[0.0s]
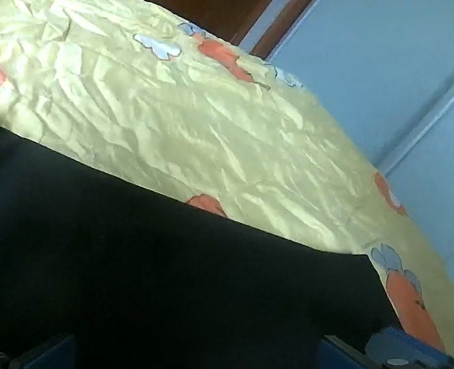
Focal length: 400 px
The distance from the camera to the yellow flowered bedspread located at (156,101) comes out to 335 millimetres.
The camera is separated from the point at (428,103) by 933 millimetres.
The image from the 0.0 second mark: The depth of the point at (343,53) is 1236 millimetres.
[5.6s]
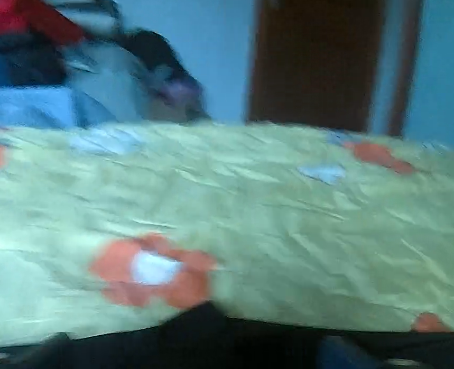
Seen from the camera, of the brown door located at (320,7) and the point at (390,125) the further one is the brown door located at (320,7).
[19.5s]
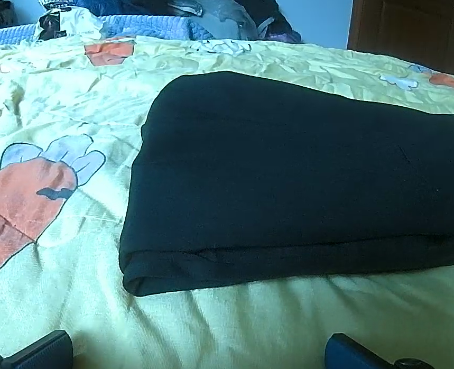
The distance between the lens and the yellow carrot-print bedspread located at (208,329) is 150 millimetres.
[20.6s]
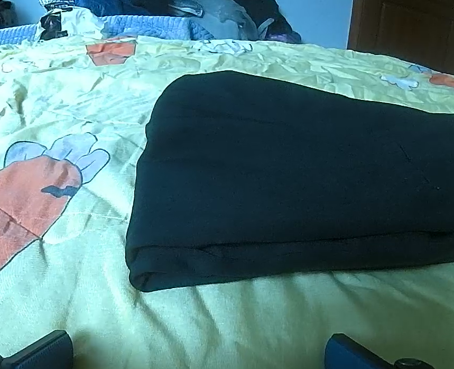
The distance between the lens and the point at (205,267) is 168 millimetres.
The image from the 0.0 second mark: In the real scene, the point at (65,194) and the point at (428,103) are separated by 995 millimetres, point to point.
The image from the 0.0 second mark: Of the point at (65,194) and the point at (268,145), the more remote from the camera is the point at (268,145).
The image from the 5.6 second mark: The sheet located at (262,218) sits 372 millimetres from the camera.
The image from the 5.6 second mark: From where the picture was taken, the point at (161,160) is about 490 millimetres away.
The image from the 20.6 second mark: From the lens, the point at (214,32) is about 1877 millimetres away.
